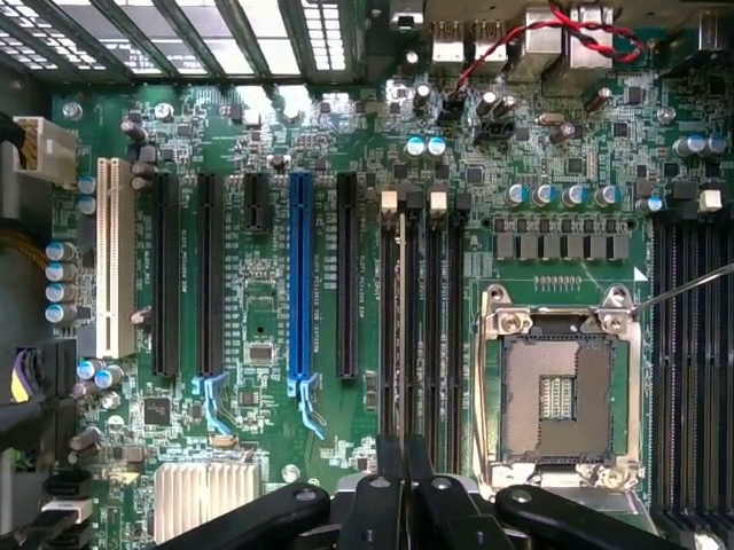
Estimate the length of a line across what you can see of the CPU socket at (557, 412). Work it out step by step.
Actual span: about 8.1 cm
Endpoints: (556, 307), (559, 487)
Span in the image = sqrt((559 - 556)^2 + (487 - 307)^2) = 180 px
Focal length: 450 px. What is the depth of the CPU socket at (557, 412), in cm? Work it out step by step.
Depth = focal length * actual span / span in the image = 450 * 8.1 / 180 = 20.2 cm
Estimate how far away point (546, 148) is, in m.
0.206
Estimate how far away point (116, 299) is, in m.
0.192
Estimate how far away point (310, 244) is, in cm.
20.0
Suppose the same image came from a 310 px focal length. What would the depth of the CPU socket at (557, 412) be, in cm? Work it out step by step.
Depth = focal length * actual span / span in the image = 310 * 8.1 / 180 = 13.9 cm
